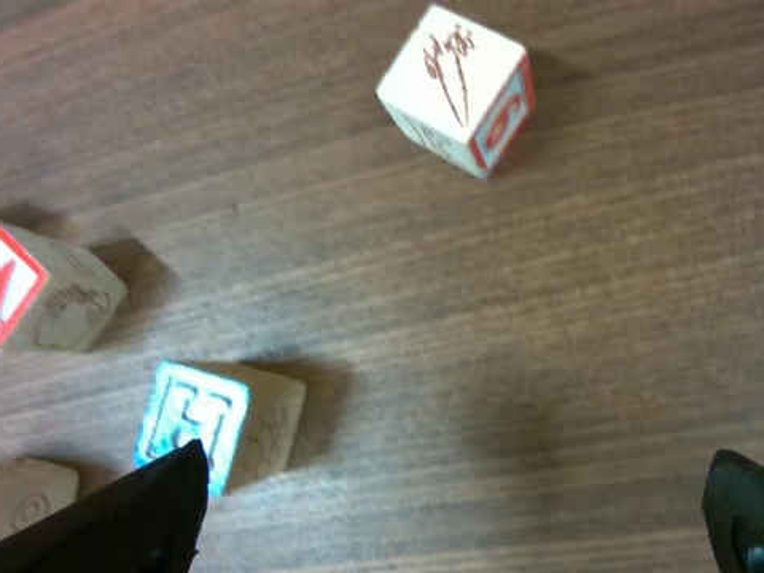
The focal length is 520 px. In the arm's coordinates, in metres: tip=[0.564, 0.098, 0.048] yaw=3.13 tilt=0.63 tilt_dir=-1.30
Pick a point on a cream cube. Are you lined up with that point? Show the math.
Cream cube: pixel (38, 295)
Going straight down, the gripper lands at: (495, 438)
Gap right in the picture ≈ -0.138 m
Gap up in the picture ≈ 0.041 m
Picture right, in the arm's axes = (cos(yaw), sin(yaw)) = (cos(3.13), sin(3.13)) = (-1.000, 0.012)
Picture up, in the arm's axes = (-sin(yaw), cos(yaw)) = (-0.012, -1.000)
Move = gap right × picture right + gap up × picture up = -0.138 × (-1.000, 0.012) + 0.041 × (-0.012, -1.000) = (0.138, -0.043) m
Target = tip + move = (0.564, 0.098) + (0.138, -0.043) = (0.702, 0.055) m
Length of the move = √(0.138² + (-0.043)²) = 0.145 m
Lined up (within 0.02 m)? 0.145 ≥ 0.02, so no
